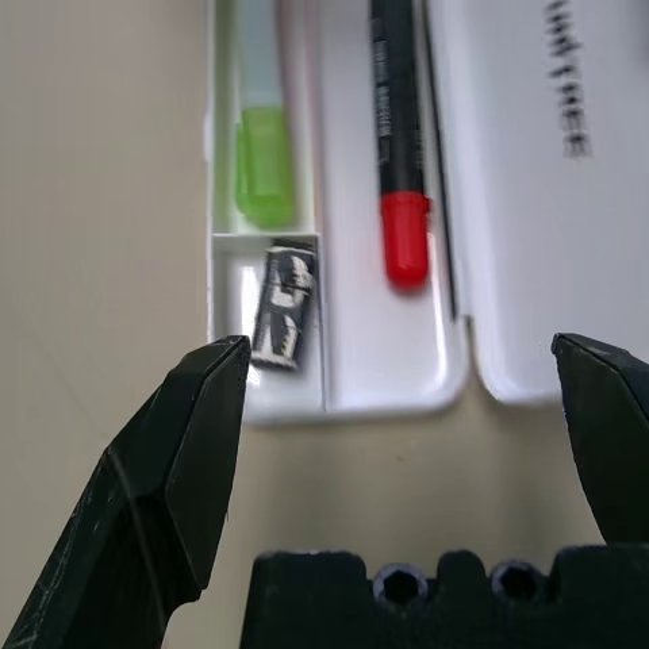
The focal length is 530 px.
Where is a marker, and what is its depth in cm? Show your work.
Position in the image: (404, 206)
Endpoints: (378, 146), (421, 143)
Span in pixels = √((421 - 378)² + (146 - 143)²) = 43 px
Physical span ≈ 1.5 cm
Depth = focal length × physical span / span in pixels = 530 × 1.5 / 43 = 18.5 cm
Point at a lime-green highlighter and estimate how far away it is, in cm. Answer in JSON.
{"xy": [264, 158], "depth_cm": 17.6}
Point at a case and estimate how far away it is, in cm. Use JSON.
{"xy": [598, 212], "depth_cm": 14.7}
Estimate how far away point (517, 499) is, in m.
0.184
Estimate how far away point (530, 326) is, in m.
0.164
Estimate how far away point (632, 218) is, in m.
0.137
